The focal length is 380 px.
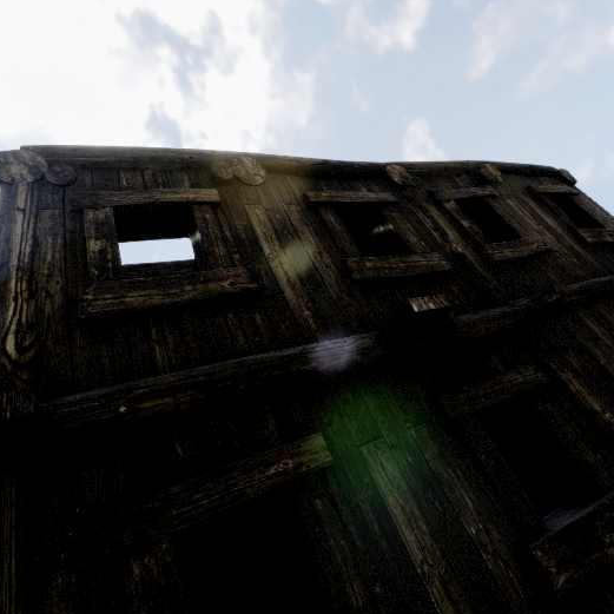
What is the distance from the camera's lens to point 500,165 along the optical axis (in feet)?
22.0

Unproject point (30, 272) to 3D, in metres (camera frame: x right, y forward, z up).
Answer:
(-2.01, 2.77, 0.25)

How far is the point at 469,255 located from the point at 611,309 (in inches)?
78.8

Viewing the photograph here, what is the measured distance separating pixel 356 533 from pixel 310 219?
10.1 ft

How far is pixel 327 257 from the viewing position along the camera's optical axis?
3.94 meters

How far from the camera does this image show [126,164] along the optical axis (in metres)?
3.87

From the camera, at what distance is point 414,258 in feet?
13.8

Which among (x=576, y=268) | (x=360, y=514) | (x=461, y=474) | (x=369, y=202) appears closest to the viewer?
(x=360, y=514)

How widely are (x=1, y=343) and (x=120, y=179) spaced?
6.72ft

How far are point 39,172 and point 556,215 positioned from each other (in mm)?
7189

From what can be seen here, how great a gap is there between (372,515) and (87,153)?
13.3 feet

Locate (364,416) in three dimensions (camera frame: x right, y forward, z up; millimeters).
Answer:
(442, 2869, -828)

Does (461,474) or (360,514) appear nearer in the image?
(360,514)

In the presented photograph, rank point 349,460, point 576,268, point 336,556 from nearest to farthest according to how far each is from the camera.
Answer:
1. point 336,556
2. point 349,460
3. point 576,268

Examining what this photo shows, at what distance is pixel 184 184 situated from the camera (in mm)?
4002

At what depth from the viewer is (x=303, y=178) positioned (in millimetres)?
4827

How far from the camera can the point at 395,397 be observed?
3.07 m

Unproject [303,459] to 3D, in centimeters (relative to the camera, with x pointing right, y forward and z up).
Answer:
(-2, 244, -97)

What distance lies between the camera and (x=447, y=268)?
4.28m

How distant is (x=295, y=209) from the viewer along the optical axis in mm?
4327

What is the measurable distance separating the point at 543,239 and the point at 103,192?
5837 mm

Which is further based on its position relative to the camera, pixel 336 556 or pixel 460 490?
pixel 460 490

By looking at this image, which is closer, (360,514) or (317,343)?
(360,514)
